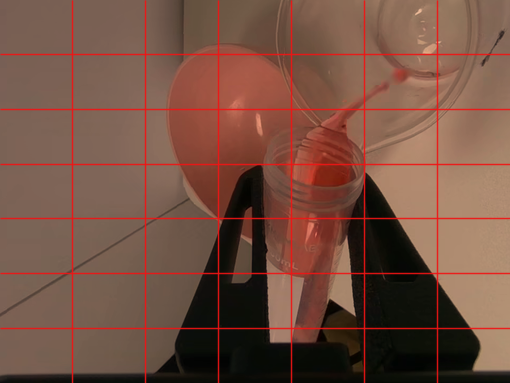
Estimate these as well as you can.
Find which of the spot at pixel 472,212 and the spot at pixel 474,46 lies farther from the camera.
the spot at pixel 472,212
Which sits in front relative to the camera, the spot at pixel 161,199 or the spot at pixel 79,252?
the spot at pixel 79,252
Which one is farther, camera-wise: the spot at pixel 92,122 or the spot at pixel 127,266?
the spot at pixel 127,266
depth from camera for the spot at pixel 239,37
295 millimetres
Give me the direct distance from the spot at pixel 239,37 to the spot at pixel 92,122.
146 millimetres
